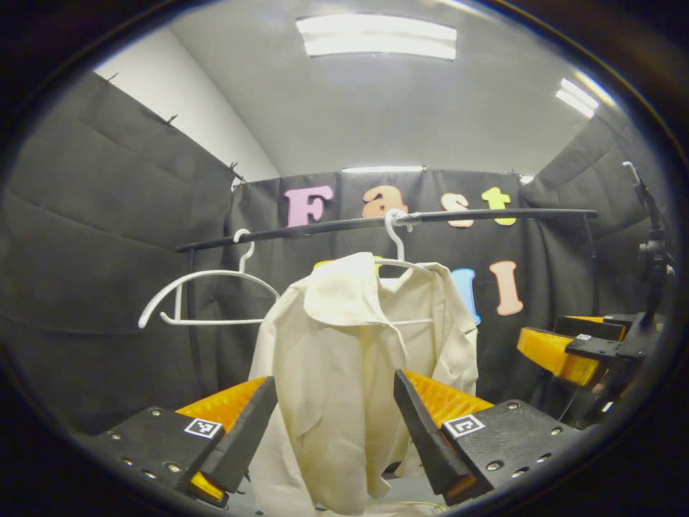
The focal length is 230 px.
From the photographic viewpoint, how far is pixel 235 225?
1201 millimetres

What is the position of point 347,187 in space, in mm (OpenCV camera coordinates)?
(22, -466, 1275)

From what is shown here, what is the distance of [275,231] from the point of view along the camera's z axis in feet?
1.388

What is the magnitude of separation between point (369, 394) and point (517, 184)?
4.681 ft

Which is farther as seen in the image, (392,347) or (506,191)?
(506,191)

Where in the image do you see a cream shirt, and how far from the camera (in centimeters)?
(341,323), 22.8 centimeters

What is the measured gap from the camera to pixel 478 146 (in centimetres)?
201.1

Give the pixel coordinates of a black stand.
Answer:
(652, 251)

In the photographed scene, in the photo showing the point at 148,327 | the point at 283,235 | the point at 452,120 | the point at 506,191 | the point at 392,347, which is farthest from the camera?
the point at 452,120

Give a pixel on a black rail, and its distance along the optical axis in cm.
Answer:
(484, 214), 35.2 cm

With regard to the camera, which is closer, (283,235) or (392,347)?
(392,347)

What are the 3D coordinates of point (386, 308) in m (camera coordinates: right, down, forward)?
(0.074, 0.098, 0.386)

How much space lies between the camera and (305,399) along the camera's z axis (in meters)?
0.220

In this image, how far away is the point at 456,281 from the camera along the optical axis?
0.924 metres

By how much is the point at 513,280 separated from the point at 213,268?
148.0 cm

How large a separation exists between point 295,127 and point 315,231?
2642 millimetres

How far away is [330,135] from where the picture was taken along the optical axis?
241.6 centimetres

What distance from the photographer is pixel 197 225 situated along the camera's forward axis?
3.222 feet

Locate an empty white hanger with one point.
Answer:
[197, 287]

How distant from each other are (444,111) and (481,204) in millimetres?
1555

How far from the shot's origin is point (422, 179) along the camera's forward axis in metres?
1.188
